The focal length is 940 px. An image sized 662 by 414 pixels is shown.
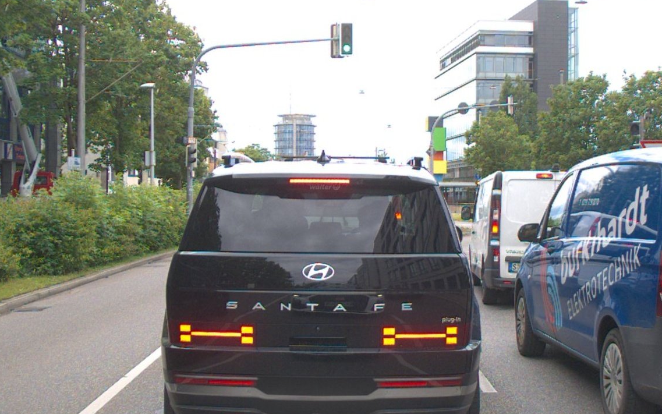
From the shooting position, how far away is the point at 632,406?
20.1ft

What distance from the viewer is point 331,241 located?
490 cm

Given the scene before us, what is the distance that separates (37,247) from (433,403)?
13.6 m

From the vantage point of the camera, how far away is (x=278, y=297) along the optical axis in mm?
4895

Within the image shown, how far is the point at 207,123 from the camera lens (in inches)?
3140

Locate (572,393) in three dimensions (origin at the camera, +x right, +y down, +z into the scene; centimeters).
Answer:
(195, 143, 756)

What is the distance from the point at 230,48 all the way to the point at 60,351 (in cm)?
1980

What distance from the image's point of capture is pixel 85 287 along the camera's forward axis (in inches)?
685

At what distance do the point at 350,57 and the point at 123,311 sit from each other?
15.9 m

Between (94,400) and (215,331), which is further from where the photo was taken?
(94,400)

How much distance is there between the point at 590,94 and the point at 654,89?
575 centimetres

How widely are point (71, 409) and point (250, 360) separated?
2.68m

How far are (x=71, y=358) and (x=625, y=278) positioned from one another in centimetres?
570

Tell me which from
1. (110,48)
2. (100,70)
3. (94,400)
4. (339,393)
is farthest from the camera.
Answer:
(100,70)

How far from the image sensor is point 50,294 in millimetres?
15827

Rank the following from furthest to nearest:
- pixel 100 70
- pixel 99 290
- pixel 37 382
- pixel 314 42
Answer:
pixel 100 70 → pixel 314 42 → pixel 99 290 → pixel 37 382

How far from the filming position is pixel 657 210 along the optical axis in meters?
5.92

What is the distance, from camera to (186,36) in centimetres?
5698

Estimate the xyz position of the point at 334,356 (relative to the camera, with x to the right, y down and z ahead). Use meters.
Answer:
(0.02, 0.73, 4.83)

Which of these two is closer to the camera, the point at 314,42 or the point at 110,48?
the point at 314,42

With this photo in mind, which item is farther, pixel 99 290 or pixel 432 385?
pixel 99 290

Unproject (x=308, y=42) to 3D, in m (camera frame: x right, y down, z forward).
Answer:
(-0.69, -4.73, 28.27)

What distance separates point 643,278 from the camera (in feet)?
19.4
